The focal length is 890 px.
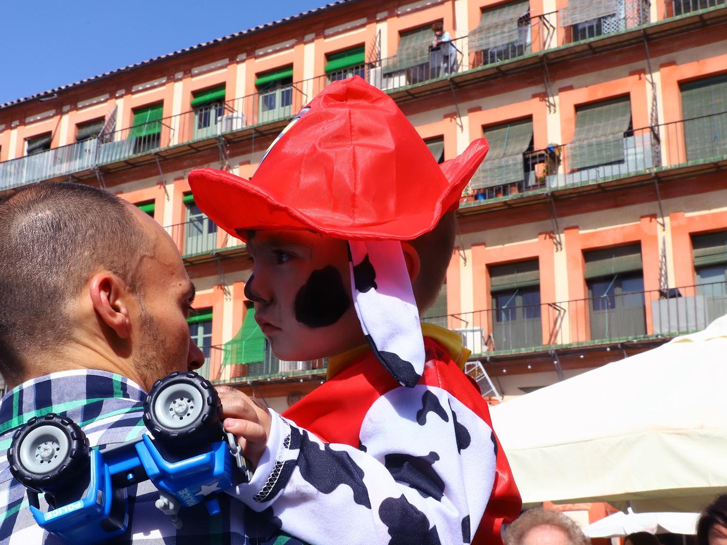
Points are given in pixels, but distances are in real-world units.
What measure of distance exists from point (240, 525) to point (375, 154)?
3.03ft

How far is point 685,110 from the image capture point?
2217 centimetres

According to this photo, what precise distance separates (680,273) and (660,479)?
17448mm

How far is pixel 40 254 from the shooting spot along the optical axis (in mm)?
1739

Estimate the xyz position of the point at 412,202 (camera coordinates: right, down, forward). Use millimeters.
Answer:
(111, -157, 2016)

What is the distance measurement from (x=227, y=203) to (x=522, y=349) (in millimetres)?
20500

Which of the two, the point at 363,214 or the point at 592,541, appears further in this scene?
the point at 592,541

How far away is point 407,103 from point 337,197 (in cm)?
2377

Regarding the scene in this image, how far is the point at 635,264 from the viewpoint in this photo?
2195cm

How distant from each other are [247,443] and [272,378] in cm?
2367

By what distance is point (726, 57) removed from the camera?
71.0 ft

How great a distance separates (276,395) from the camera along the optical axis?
25381mm

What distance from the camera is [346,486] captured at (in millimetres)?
1458

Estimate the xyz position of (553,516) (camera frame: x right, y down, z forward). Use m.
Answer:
(1.05, 1.35, 4.94)

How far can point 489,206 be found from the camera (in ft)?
75.5

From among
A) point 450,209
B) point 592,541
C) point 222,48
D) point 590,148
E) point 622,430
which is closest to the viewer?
point 450,209

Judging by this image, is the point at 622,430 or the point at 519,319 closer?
the point at 622,430

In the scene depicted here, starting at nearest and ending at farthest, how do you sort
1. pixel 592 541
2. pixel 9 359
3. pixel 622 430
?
pixel 9 359 → pixel 622 430 → pixel 592 541

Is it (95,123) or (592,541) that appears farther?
(95,123)

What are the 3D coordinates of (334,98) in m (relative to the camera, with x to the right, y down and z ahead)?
(-0.07, -0.43, 2.20)

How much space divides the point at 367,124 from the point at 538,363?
811 inches

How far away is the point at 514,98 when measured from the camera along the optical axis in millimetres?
23984

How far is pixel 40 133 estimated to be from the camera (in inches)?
1278
